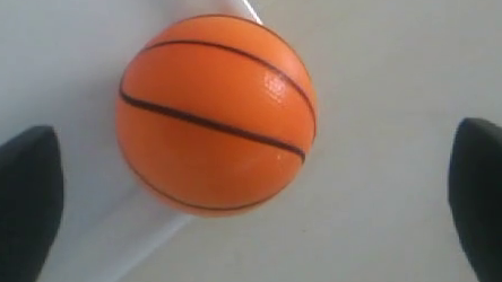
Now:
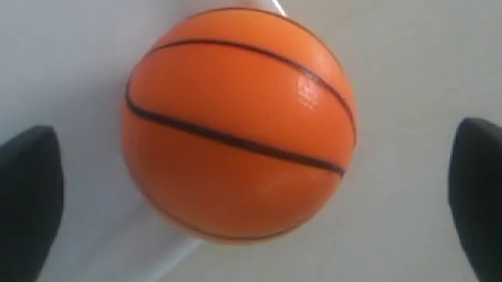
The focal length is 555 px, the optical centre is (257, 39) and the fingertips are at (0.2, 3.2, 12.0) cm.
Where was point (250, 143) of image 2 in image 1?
[227, 127]
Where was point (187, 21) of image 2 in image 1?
[174, 26]
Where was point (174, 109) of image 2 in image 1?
[163, 99]
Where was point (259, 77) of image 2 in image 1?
[236, 72]
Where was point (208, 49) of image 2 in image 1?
[192, 47]
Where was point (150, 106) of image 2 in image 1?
[143, 96]
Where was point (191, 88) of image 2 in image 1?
[177, 80]
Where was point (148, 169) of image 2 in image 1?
[140, 150]
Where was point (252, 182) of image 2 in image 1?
[229, 160]
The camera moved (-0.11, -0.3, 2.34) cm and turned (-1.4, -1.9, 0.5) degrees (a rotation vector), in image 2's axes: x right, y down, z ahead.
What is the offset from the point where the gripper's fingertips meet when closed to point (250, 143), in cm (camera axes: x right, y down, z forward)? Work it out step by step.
Same point in image 1: (227, 127)
Lens distortion: small
Corrected for the turn = (227, 127) rotated by (1.4, 1.9, -0.5) degrees = (246, 113)
Parallax in y = 113 - 143 = -30 px
Pixels from centre = 113 - 39 = 74 px
Depth = (focal length * move down - pixels from centre * move ahead) / parallax = (555 * (-0.3) - 74 * 2.34) / (-30) = (-166.5 - 173.16) / (-30) = -339.66 / (-30) = 11.3 cm
Right of the camera = (x - centre x) * depth / focal length = (250 - 257) * 11.3 / 555 = -0.1 cm
Down from the camera = (y - centre y) * depth / focal length = (143 - 39) * 11.3 / 555 = 2.1 cm
From the fingertips = (right, down, depth) - fingertips = (-0.1, 2.1, 11.3) - (0.2, 3.2, 12.0) = (-0.3, -1.1, -0.7) cm
Would closing now pinch that exact spot? maybe
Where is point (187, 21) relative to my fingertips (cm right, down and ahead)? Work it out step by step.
Same point in image 1: (174, 26)
Lens distortion: small
Corrected for the turn = (174, 26) rotated by (1.4, 1.9, -0.5) degrees = (192, 13)
Parallax in y = 13 - 21 = -8 px, too small to triangulate
Depth by eye: about 13.5 cm
Right of the camera = (x - centre x) * depth / focal length = (187 - 257) * 13.5 / 555 = -1.7 cm
Down from the camera = (y - centre y) * depth / focal length = (21 - 39) * 13.5 / 555 = -0.4 cm
From the fingertips = (right, down, depth) - fingertips = (-1.7, -0.4, 13.5) - (0.2, 3.2, 12.0) = (-1.9, -3.6, 1.5) cm
Would closing now pinch that exact spot? no
